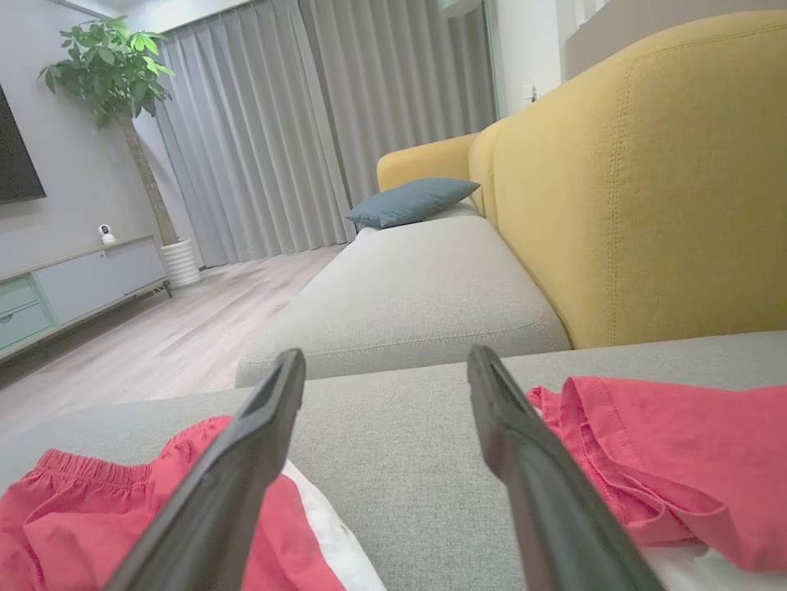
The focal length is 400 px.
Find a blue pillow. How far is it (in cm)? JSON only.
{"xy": [411, 202], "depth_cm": 167.0}
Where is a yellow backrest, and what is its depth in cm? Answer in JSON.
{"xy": [684, 167], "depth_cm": 42.6}
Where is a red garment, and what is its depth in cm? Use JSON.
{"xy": [757, 470], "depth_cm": 18.8}
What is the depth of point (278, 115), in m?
3.566
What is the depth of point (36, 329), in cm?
210.3
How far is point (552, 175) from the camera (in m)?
0.629
